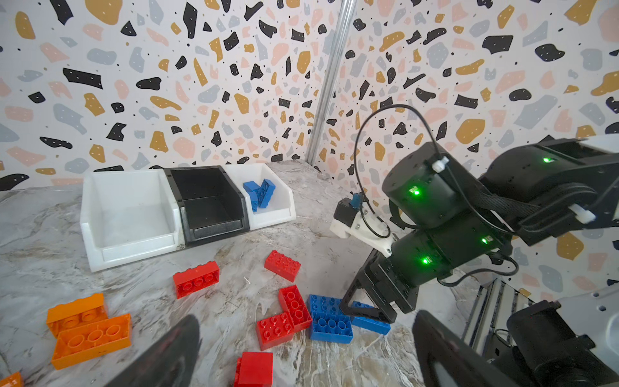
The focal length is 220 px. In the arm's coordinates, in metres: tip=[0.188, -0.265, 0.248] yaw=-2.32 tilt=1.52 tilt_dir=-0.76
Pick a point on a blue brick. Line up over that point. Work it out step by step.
Blue brick: at (332, 328)
Spot straight below the gripper: below the picture
Error right in the picture ≈ 0.100 m
Error up in the picture ≈ 0.144 m
Picture right, in the arm's axes = (cos(yaw), sin(yaw)) = (cos(-2.32), sin(-2.32)) = (-0.681, -0.732)
Picture up, in the arm's axes = (-sin(yaw), cos(yaw)) = (0.732, -0.681)
Move = error right × picture right + error up × picture up = 0.100 × (-0.681, -0.732) + 0.144 × (0.732, -0.681) = (0.037, -0.171) m
Target = tip + move = (0.188, -0.265) + (0.037, -0.171) = (0.225, -0.436) m
Length of the move = √(0.037² + (-0.171)²) = 0.175 m
Lined up before moving (within 0.02 m)? 0.175 ≥ 0.02, so no
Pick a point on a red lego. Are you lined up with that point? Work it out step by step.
Red lego: at (198, 277)
Spot straight below the gripper: below the picture
Error right in the picture ≈ -0.116 m
Error up in the picture ≈ 0.190 m
Picture right, in the arm's axes = (cos(yaw), sin(yaw)) = (cos(-2.32), sin(-2.32)) = (-0.681, -0.732)
Picture up, in the arm's axes = (-sin(yaw), cos(yaw)) = (0.732, -0.681)
Move = error right × picture right + error up × picture up = -0.116 × (-0.681, -0.732) + 0.190 × (0.732, -0.681) = (0.218, -0.044) m
Target = tip + move = (0.188, -0.265) + (0.218, -0.044) = (0.406, -0.309) m
Length of the move = √(0.218² + (-0.044)²) = 0.222 m
Lined up (within 0.02 m)? 0.222 ≥ 0.02, so no
